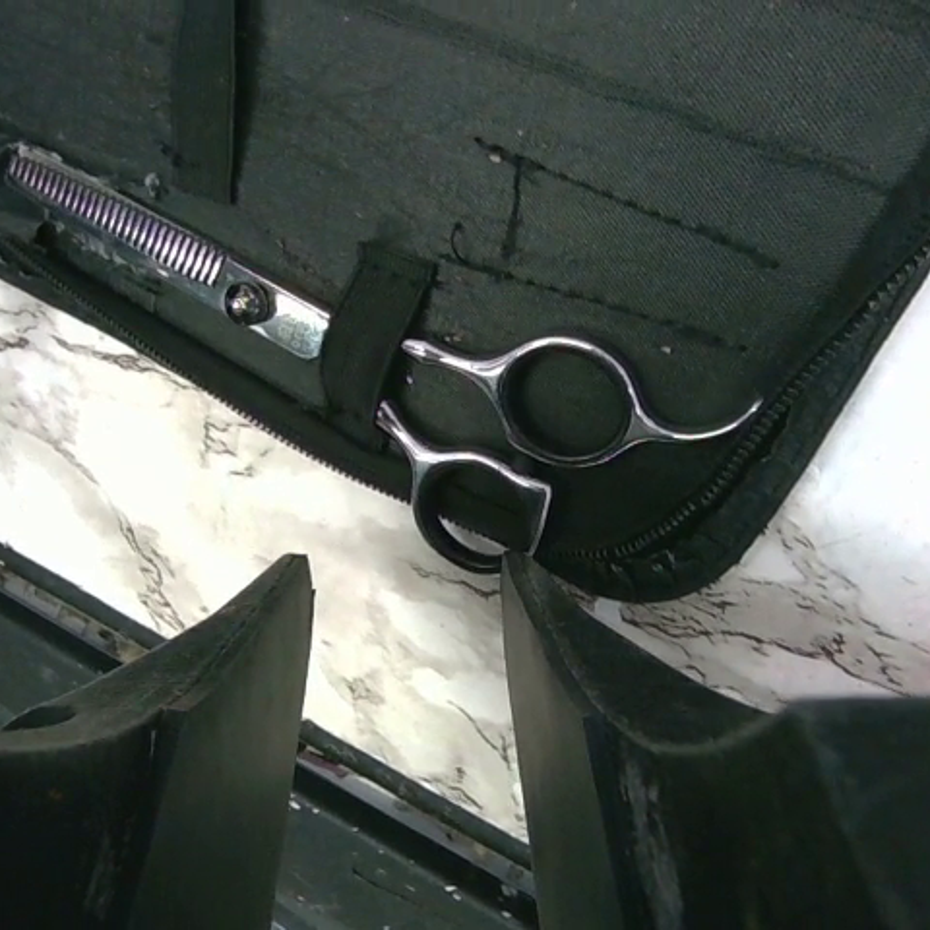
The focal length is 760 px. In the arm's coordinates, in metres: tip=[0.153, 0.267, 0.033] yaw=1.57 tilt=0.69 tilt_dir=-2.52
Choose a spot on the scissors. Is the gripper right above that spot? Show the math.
Scissors: pixel (496, 372)
Going straight down, the gripper lands at: (433, 544)
Gap right in the picture ≈ 0.014 m
Gap up in the picture ≈ 0.038 m
Picture right, in the arm's axes = (cos(yaw), sin(yaw)) = (cos(1.57), sin(1.57)) = (0.001, 1.000)
Picture up, in the arm's axes = (-sin(yaw), cos(yaw)) = (-1.000, 0.001)
Move = gap right * picture right + gap up * picture up = 0.014 * (0.001, 1.000) + 0.038 * (-1.000, 0.001) = (-0.038, 0.014) m
New position = tip + move = (0.153, 0.267) + (-0.038, 0.014) = (0.115, 0.281) m
Distance to move = sqrt((-0.038)^2 + 0.014^2) = 0.040 m
Lined up (within 0.02 m)? 0.040 >= 0.02, so no
